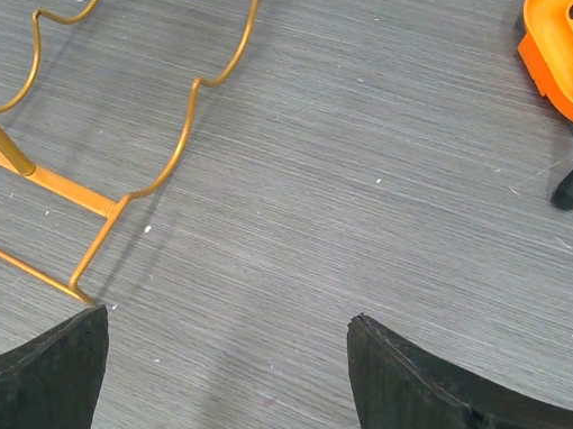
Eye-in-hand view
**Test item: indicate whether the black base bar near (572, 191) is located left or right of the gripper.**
right

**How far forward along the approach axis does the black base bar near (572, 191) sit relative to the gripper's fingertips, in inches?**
6.6

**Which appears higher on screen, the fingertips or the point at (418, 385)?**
the fingertips

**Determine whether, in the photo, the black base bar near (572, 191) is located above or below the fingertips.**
above

